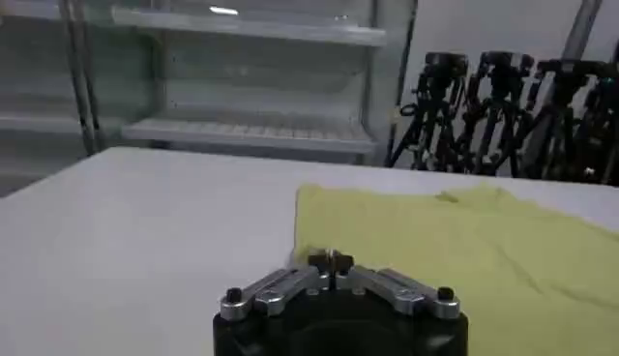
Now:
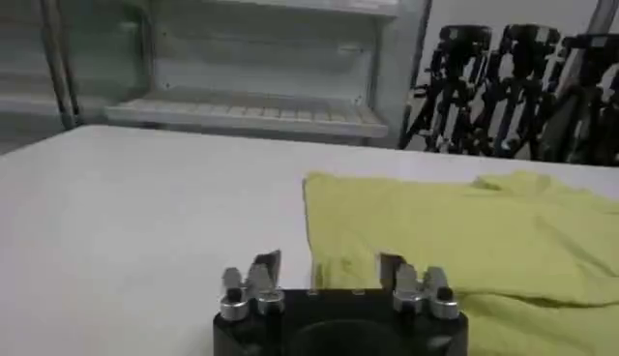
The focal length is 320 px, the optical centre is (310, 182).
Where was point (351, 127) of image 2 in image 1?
[343, 144]
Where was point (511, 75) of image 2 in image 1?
[490, 96]
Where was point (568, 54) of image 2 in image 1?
[543, 76]
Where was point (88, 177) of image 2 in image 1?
[123, 191]
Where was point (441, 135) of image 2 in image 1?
[427, 151]
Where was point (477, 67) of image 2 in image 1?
[456, 90]
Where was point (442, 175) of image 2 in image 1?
[414, 188]
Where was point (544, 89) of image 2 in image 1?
[522, 108]
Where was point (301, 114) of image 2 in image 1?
[298, 132]
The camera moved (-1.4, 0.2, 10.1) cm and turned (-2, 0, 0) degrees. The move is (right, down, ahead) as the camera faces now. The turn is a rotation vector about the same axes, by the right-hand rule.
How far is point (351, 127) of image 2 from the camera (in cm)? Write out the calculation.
In image 1: (343, 144)
Lens distortion: small
Without the rotation = (343, 144) rotated by (2, 0, 0) degrees = (343, 133)
Parallax in x = 343 - 351 = -8 px, too small to triangulate
Depth by eye: about 102.6 cm
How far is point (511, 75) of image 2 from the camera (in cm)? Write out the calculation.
In image 1: (490, 96)
Lens distortion: small
Without the rotation = (490, 96) rotated by (2, 0, 0) degrees = (492, 84)
Parallax in x = 492 - 511 = -19 px
Pixels from centre = 492 - 310 = 182 px
Depth = (focal length * move right - pixels from centre * move ahead) / parallax = (320 * (-1.4) - 182 * 10.1) / (-19) = (-448 - 1838.2) / (-19) = -2286.2 / (-19) = 120.3 cm
